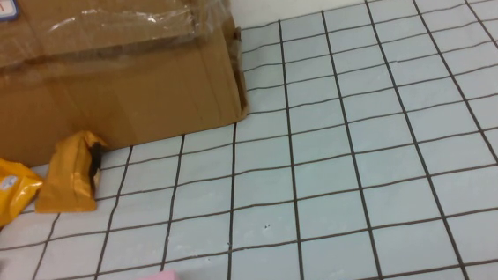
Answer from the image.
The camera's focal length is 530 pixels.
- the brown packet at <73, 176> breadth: 43 millimeters
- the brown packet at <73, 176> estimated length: 66 millimeters
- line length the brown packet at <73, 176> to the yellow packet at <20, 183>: 57 millimeters
